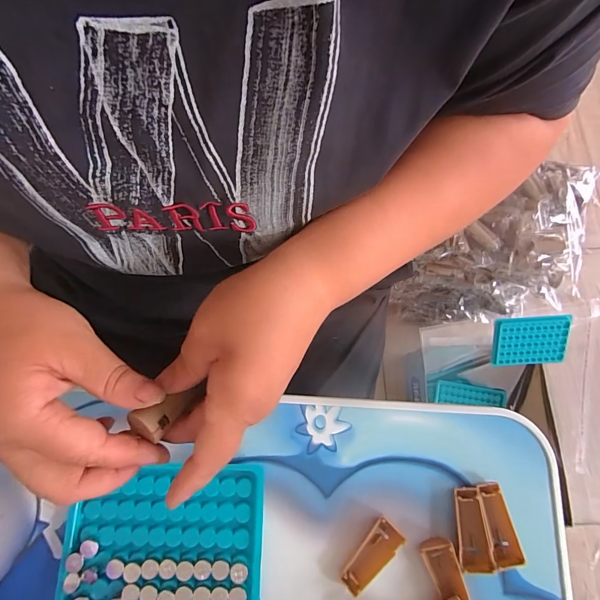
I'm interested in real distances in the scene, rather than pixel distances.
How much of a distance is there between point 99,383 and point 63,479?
1.99 inches

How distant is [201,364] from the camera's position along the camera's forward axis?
0.628ft

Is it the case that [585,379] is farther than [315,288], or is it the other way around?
[585,379]

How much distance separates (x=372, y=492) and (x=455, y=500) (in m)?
0.056

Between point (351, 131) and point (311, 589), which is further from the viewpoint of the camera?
point (311, 589)

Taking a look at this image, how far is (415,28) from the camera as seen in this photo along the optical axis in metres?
0.141

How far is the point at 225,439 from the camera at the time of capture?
0.581 feet

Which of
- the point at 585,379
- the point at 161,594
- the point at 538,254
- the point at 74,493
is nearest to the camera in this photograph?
the point at 74,493

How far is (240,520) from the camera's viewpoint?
23.6 centimetres

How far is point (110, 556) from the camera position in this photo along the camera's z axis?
0.763 feet

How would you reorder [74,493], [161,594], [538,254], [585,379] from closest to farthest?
[74,493]
[161,594]
[538,254]
[585,379]

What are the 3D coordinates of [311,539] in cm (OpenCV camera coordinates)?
(0.8, 16.4, 23.6)

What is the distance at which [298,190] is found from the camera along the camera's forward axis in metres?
0.179

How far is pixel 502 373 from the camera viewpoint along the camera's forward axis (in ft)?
2.251

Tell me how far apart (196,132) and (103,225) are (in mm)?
81

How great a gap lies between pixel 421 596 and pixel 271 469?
128 mm

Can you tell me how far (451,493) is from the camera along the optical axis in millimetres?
241

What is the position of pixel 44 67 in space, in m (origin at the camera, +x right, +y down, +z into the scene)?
(-0.104, -0.095, 0.143)

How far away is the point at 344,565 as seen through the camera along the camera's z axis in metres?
0.230

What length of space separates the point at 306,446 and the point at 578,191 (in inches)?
24.30

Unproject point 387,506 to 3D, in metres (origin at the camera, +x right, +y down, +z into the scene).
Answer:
(0.061, 0.145, 0.240)

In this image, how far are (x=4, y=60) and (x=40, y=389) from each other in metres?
0.140

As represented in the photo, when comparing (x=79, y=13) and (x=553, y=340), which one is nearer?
(x=79, y=13)
